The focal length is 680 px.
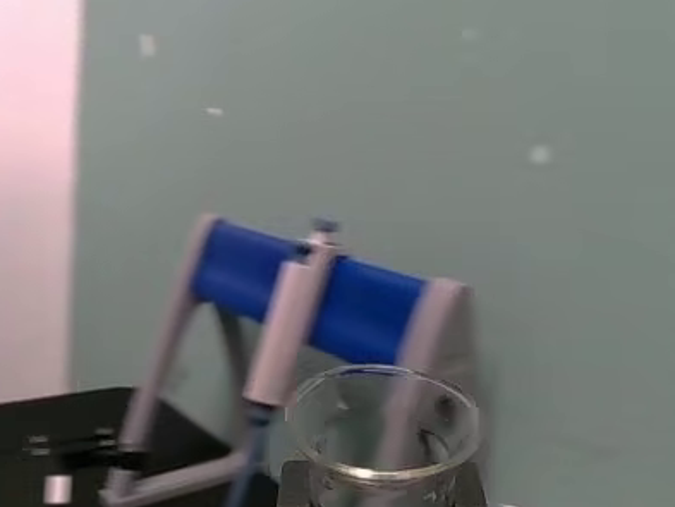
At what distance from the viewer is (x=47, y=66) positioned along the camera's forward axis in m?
1.016

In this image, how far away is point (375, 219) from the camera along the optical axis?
596 millimetres

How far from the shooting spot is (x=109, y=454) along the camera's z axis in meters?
0.441

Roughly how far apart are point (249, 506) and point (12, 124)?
2.243 ft

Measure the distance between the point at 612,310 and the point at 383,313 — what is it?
0.149m

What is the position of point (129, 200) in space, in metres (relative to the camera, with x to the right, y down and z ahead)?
(-0.288, -0.074, 0.945)

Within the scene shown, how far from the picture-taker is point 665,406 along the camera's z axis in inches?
16.14

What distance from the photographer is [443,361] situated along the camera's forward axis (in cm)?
42.2

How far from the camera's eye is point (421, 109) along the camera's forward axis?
55.3 centimetres

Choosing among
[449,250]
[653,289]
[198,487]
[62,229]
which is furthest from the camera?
[62,229]

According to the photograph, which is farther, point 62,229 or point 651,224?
point 62,229

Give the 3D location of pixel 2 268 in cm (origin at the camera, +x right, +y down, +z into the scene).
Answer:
(-50.9, 2.4, 103.1)

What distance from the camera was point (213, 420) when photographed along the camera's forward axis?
79.9cm

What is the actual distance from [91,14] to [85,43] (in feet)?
0.151

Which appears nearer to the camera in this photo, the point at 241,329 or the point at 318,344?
the point at 318,344

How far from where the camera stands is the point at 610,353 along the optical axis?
43.6 cm

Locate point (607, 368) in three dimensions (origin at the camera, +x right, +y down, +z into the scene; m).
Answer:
(0.177, 0.076, 0.438)

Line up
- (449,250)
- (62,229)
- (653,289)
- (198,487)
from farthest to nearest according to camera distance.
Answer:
(62,229)
(198,487)
(449,250)
(653,289)

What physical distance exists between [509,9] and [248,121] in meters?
0.331

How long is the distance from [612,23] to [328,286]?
25.8 cm

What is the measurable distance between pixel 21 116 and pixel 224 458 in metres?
0.610

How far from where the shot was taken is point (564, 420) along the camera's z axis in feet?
1.516

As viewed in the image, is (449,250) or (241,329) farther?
(241,329)
